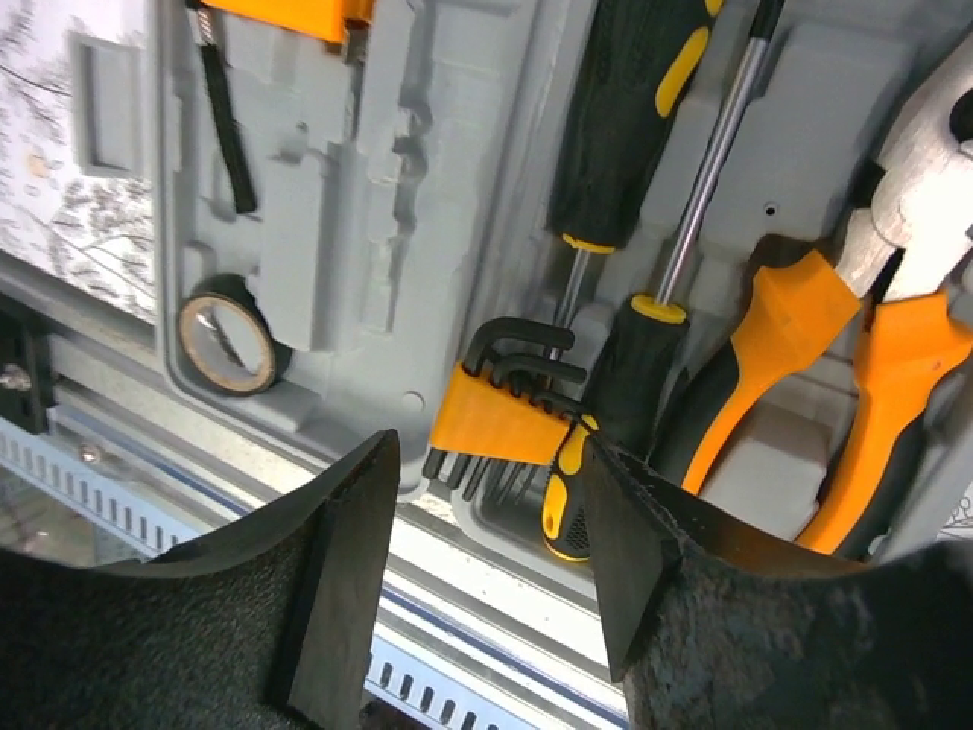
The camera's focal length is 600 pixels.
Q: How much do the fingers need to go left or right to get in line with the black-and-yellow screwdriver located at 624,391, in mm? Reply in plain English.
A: The arm's lateral step to align the jaws with the black-and-yellow screwdriver located at 624,391 is 36 millimetres right.
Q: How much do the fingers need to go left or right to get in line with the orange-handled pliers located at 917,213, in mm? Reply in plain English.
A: The arm's lateral step to align the jaws with the orange-handled pliers located at 917,213 is 86 millimetres right.
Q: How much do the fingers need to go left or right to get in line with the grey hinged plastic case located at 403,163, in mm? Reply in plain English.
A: The arm's lateral step to align the jaws with the grey hinged plastic case located at 403,163 is 25 millimetres left.
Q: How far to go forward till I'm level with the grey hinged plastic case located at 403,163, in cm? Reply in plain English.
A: Along the gripper's pointing direction, the grey hinged plastic case located at 403,163 lies ahead of the fingertips by 7.2 centimetres.
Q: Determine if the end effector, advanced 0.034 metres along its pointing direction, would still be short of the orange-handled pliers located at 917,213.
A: no
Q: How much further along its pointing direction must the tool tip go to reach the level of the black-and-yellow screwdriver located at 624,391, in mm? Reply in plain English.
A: Looking down the gripper's axis, the fingertips are behind the black-and-yellow screwdriver located at 624,391 by 16 millimetres.
